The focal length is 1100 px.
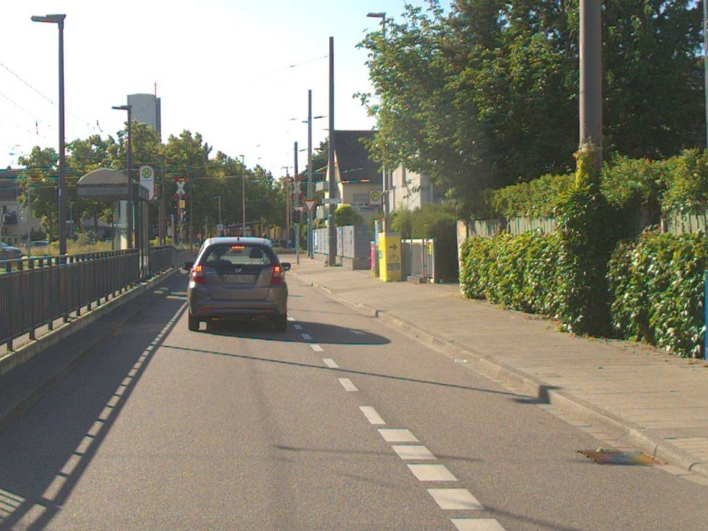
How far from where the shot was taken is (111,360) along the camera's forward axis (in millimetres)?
13406

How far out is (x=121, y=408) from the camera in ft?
32.0

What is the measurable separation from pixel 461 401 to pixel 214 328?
28.1 feet

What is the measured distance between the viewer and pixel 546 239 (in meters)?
19.2

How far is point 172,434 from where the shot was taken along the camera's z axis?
855 centimetres

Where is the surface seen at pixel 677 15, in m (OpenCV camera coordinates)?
(6.56, -4.85, 22.91)

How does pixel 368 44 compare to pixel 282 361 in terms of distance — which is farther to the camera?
pixel 368 44

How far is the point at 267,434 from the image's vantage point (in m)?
8.58

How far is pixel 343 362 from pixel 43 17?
770cm

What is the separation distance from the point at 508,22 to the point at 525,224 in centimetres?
717

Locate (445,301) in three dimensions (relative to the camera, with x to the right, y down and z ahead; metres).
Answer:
(1.98, 0.74, 24.15)

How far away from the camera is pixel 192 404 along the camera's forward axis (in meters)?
10.0

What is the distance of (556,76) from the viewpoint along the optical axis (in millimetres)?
24541

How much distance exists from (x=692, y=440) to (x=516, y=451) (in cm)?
128

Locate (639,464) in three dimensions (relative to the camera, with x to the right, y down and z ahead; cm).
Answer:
(197, 131, 785)

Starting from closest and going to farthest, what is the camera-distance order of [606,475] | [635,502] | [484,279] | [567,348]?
[635,502] < [606,475] < [567,348] < [484,279]

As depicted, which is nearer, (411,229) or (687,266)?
(687,266)

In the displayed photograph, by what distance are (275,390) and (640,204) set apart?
261 inches

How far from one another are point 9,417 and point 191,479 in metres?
2.34

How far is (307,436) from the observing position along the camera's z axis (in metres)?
8.58

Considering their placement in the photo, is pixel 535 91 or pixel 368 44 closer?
pixel 535 91

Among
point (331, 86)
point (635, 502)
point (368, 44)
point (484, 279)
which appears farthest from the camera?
point (331, 86)

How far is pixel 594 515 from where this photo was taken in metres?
6.38
